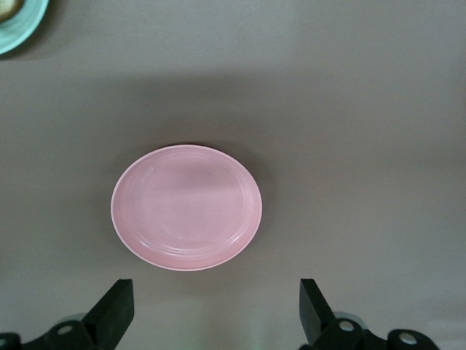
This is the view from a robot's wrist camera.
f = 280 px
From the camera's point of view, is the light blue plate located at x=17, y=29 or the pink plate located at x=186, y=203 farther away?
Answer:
the pink plate
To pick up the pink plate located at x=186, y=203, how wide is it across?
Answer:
196 millimeters
